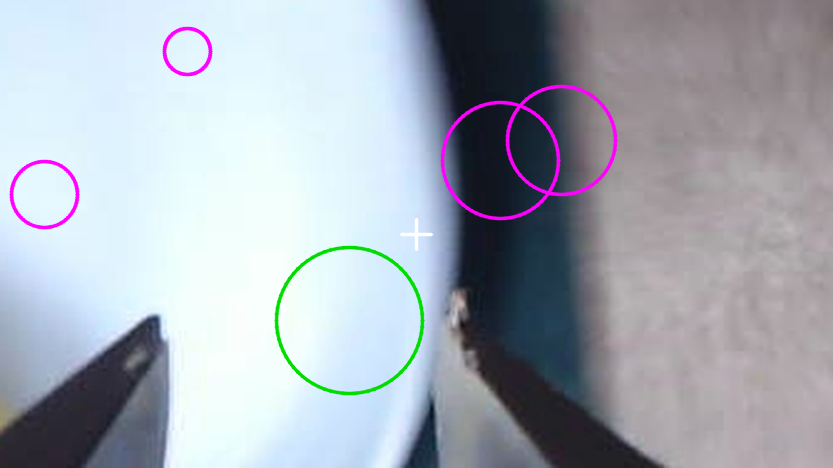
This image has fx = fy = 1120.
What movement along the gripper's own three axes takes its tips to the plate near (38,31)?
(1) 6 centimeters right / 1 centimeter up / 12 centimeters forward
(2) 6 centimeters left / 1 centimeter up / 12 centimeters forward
2
